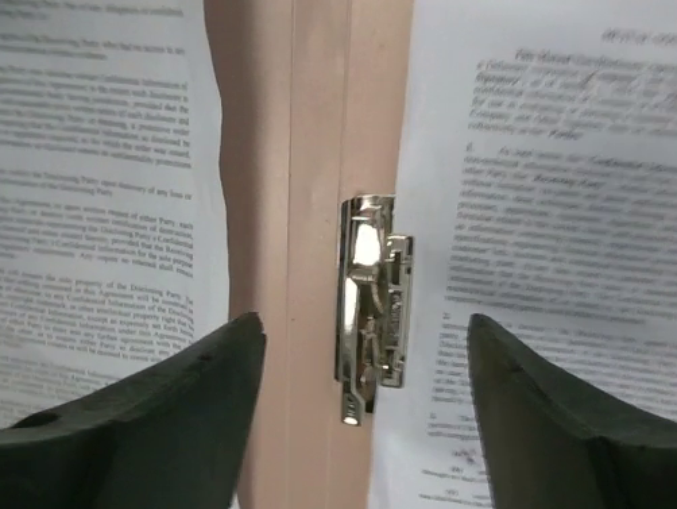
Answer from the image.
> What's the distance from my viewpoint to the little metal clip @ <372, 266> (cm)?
22.9 cm.
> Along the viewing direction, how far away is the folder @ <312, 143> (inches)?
8.8 in.
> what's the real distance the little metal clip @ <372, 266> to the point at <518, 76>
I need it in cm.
9.6 cm.
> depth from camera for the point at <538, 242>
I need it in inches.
8.3 in.
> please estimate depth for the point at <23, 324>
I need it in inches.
11.1 in.
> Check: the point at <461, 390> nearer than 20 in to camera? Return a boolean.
True
